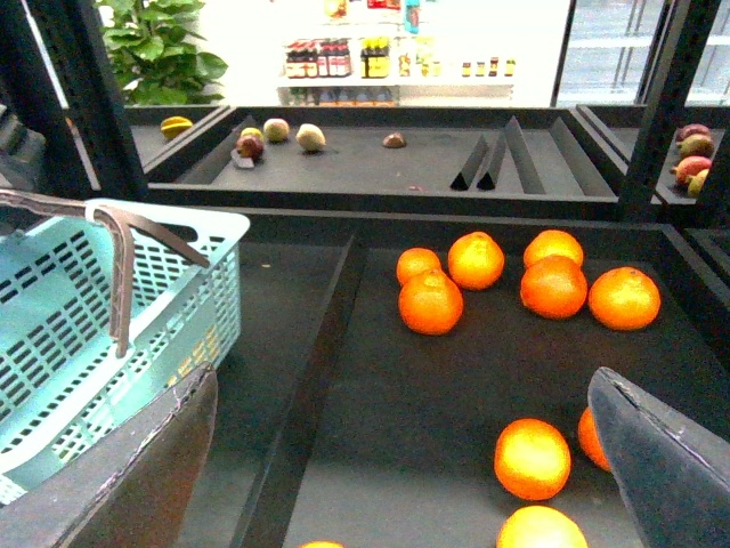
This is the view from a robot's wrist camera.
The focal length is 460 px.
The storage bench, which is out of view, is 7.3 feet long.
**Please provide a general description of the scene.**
The scene shows a dark display stand divided into compartments, with round orange fruits in the main section and a pale green basket on the left. Other fruits lie in the compartments farther back. Behind the stand are brightly lit shelves of bottles and other goods, along with some green foliage.

**How far does the camera sit from the basket at column 80, row 308 (inches)? Reply in plain English.**
26.5 inches, roughly.

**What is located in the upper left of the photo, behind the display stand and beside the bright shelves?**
It is a plant with green leaves.

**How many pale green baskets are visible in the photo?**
There is one pale green basket visible.

**The surface at column 485, row 395 — depth (inches)? Reply in plain English.**
It's 24.3 inches away.

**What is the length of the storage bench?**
The storage bench is 7.3 feet long.

